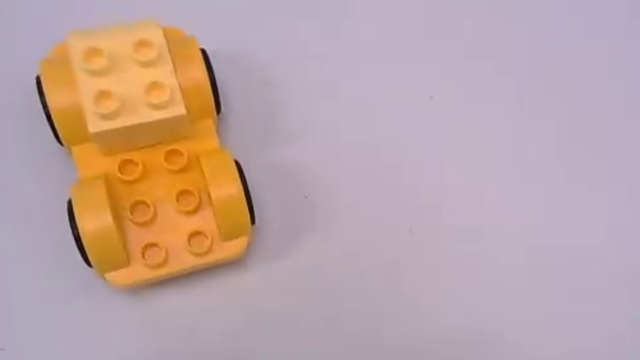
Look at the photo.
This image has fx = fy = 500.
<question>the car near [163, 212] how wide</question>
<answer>0.051m</answer>
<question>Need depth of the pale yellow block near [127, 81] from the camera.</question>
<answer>0.165m</answer>
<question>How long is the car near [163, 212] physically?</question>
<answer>0.087m</answer>
